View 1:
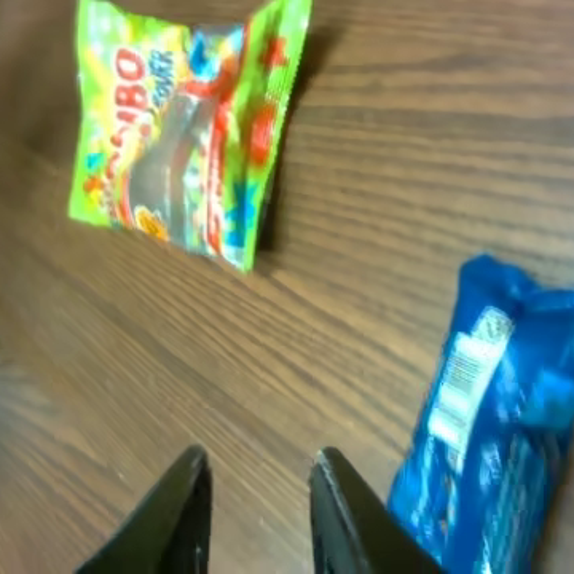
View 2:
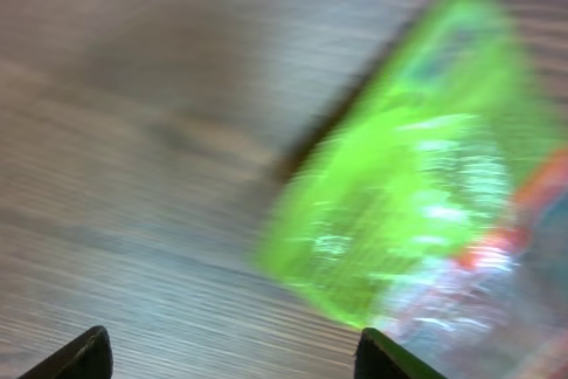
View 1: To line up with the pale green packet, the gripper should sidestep left.
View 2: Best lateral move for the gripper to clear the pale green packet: left.
